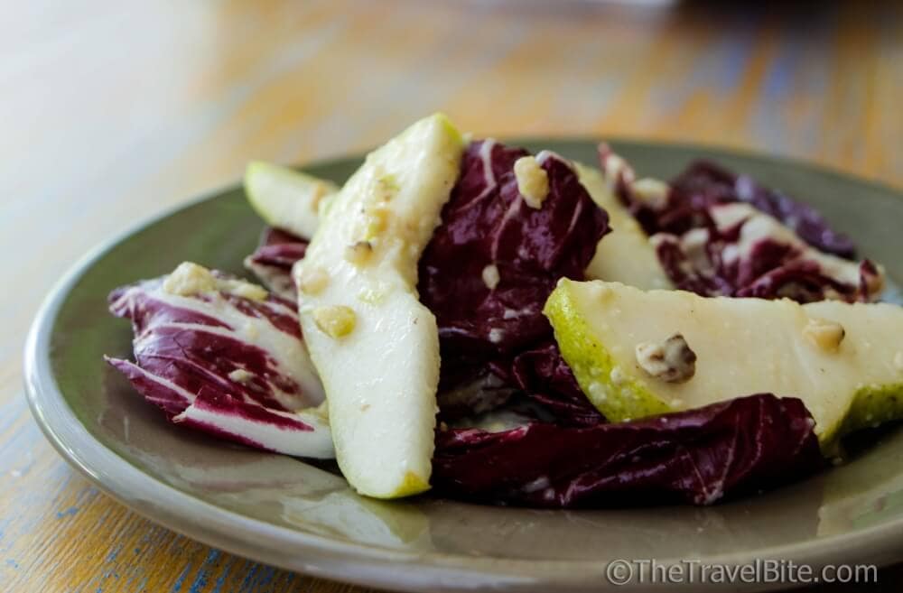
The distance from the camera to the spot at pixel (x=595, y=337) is 331 millimetres.
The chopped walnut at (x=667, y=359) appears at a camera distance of 326 millimetres.
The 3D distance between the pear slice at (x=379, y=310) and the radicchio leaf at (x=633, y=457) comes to 67 millimetres.
